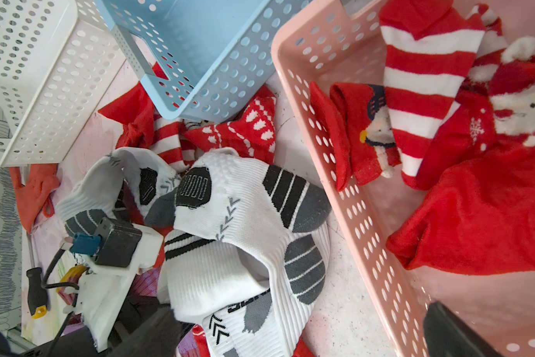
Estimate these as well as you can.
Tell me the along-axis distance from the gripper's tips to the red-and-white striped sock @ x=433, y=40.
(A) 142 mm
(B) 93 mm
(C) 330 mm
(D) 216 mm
A
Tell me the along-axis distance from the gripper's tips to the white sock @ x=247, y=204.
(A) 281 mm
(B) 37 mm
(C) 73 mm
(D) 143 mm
D
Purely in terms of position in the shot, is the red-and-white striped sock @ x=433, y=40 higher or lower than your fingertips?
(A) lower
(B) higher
B
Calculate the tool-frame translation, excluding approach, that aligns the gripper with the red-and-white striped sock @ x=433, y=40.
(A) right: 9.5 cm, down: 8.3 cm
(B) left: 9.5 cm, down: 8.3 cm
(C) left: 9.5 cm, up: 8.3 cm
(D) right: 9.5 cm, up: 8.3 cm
D
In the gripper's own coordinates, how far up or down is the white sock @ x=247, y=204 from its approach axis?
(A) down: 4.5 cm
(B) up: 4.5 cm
A
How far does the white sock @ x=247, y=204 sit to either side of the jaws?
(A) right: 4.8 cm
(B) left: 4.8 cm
B
